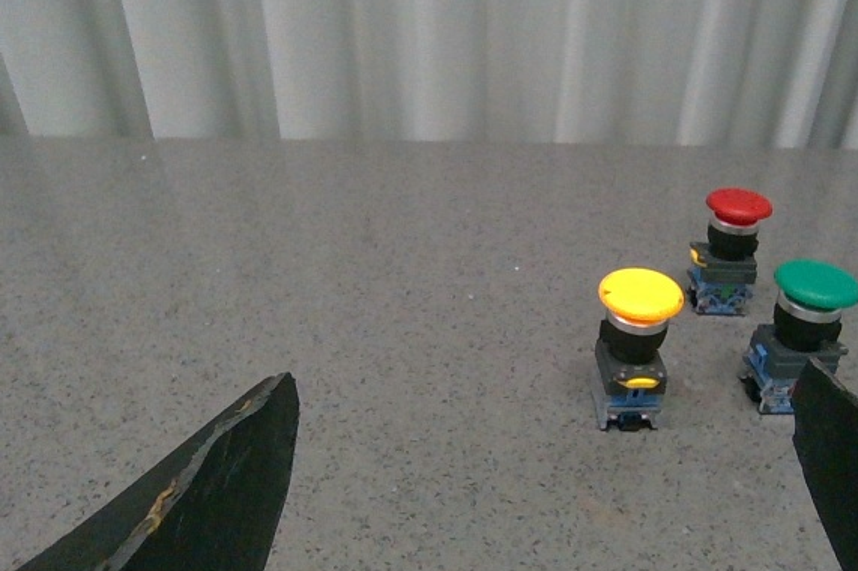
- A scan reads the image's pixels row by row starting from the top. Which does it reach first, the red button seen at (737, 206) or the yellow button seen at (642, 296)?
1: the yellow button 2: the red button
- 2
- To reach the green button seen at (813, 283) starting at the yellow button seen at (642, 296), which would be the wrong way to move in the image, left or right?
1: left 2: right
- 1
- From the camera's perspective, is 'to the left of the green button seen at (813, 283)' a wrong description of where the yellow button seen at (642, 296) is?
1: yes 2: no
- 2
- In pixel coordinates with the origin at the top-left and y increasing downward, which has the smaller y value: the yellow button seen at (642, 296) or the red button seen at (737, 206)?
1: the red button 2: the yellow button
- 1
